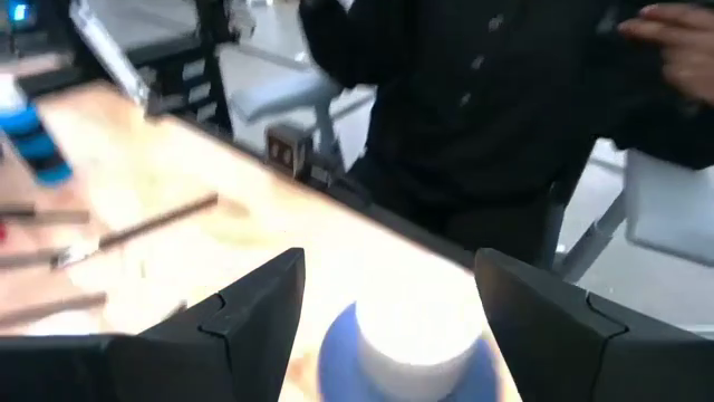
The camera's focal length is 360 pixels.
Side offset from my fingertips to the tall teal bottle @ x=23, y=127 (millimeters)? left by 325 millimeters
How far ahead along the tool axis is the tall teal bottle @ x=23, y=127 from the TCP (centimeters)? 24.0 centimeters
